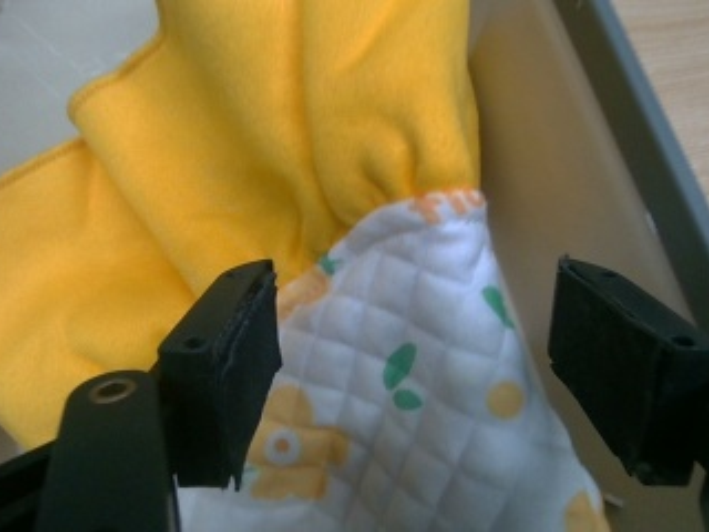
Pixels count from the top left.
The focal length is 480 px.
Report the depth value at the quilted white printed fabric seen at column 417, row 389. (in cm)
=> 9.8 cm
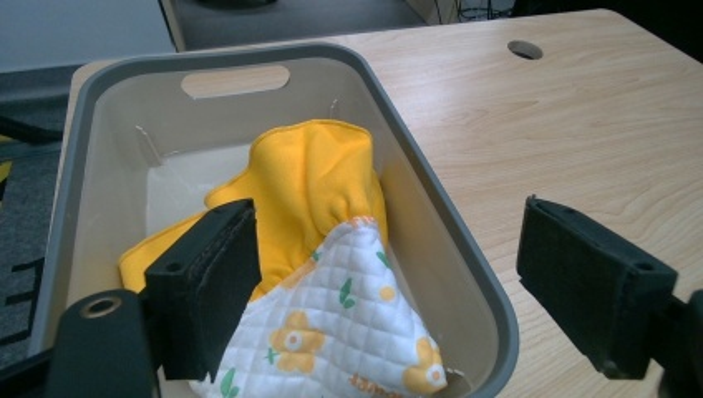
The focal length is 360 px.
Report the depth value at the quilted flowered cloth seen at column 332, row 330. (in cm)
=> 18.1 cm
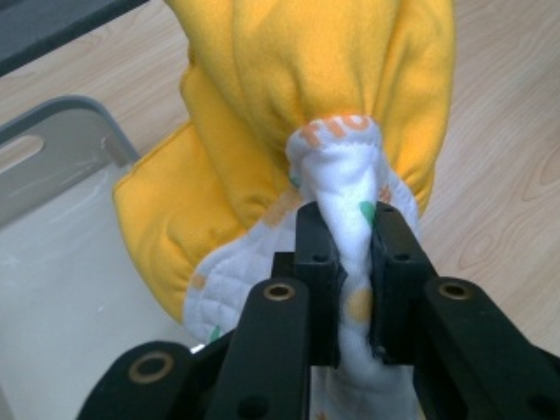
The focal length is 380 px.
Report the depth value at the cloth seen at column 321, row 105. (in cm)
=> 9.2 cm
